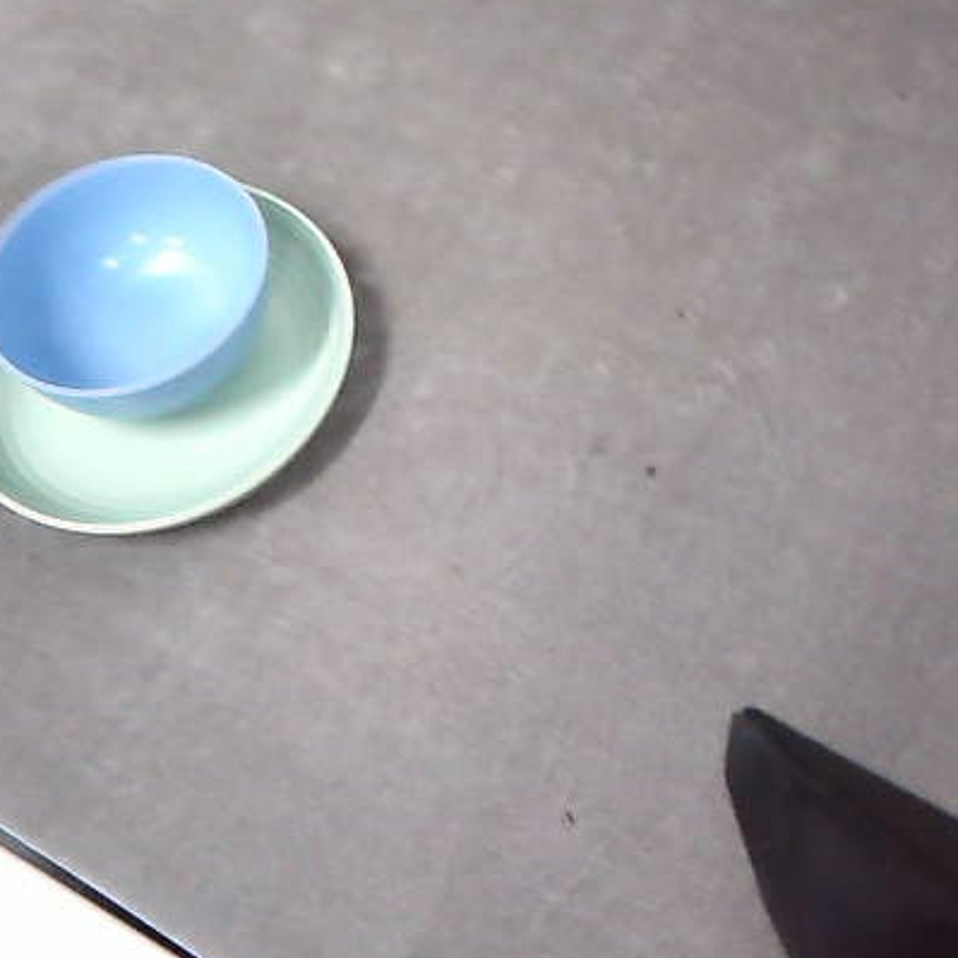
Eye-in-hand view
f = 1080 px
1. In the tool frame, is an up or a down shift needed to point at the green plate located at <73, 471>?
It's down.
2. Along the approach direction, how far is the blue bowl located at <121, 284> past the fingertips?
About 42.3 cm along the axis.
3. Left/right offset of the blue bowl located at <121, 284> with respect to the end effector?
About 10.1 cm to the left, I think.
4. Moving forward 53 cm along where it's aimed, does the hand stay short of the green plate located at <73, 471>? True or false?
False
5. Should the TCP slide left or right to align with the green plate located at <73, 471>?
That's left.
